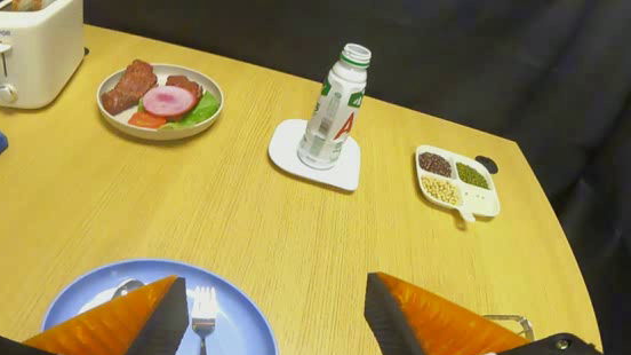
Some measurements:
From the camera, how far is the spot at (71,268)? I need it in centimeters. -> Roughly 31.5 cm from the viewpoint.
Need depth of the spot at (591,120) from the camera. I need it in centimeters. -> The spot at (591,120) sits about 71.1 cm away.
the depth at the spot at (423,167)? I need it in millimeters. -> Approximately 607 mm.
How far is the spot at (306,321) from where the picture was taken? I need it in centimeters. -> It's 35.8 cm away.
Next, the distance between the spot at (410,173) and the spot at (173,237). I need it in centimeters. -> Just about 39.0 cm.
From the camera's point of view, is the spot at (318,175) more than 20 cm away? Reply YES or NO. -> YES
